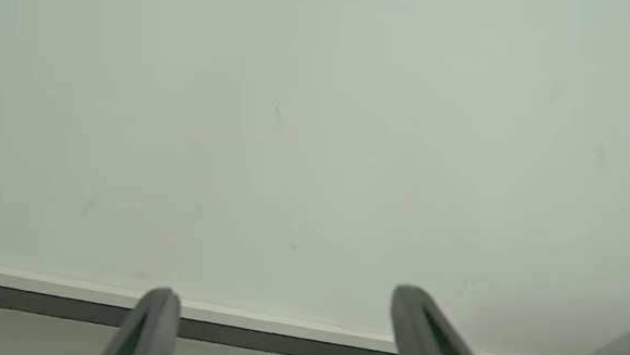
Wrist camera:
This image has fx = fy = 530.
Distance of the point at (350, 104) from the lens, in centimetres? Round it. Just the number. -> 67
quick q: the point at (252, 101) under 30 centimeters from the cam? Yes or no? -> No.
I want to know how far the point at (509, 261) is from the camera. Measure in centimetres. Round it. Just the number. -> 81
